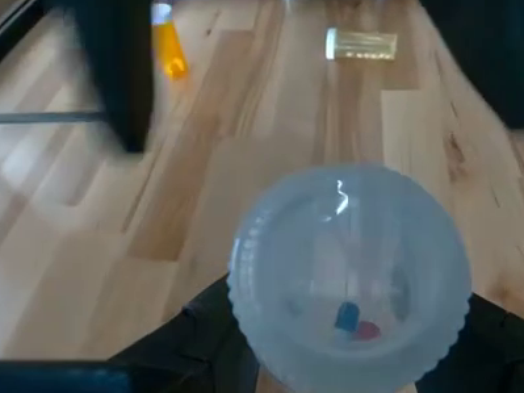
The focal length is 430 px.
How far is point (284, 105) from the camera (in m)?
0.36
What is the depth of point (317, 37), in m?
0.43
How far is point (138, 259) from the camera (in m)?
0.28
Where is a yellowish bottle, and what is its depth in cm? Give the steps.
Position in the image: (364, 45)
Opposite edges: (326, 44), (395, 44)
Size in pixels = 395 - 326 = 69 px
Actual size: about 6.2 cm
Depth = focal length * actual size / size in pixels = 430 * 6.2 / 69 = 38.6 cm
